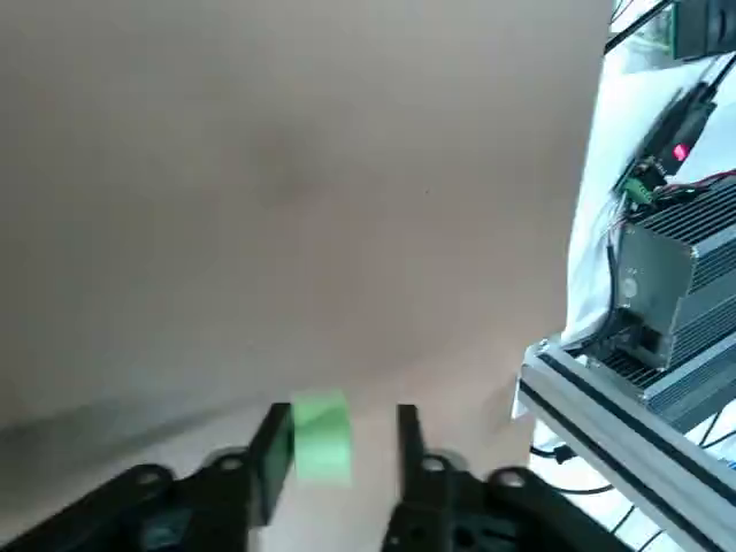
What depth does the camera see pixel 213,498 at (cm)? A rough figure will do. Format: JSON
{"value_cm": 9}

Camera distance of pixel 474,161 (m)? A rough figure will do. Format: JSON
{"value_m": 0.24}

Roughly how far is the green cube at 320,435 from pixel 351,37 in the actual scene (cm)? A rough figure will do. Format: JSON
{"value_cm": 16}

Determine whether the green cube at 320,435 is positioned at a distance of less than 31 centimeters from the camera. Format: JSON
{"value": true}

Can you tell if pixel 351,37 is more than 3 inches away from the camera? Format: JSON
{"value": true}

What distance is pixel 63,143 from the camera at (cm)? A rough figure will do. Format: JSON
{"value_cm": 16}

